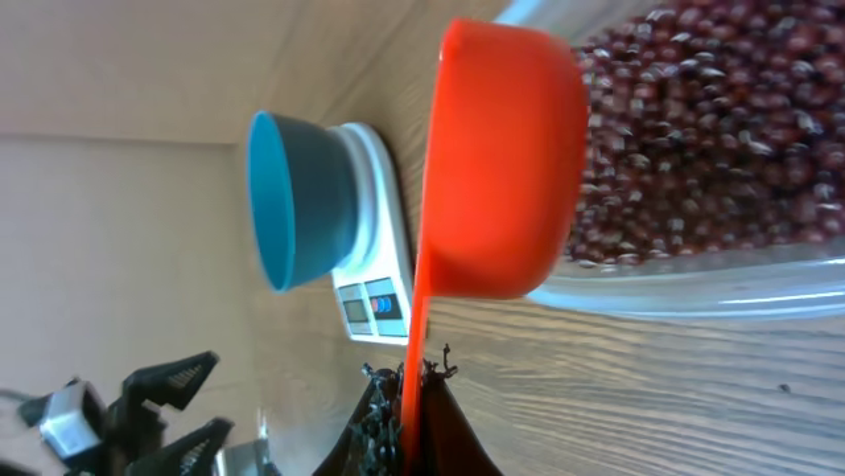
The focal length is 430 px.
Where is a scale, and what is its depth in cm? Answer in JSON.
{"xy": [371, 277], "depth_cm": 40.7}
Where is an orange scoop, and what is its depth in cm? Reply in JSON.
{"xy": [508, 114], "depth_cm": 8.5}
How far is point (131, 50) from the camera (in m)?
0.623
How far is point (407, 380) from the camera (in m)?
0.076
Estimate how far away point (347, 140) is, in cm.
38.7
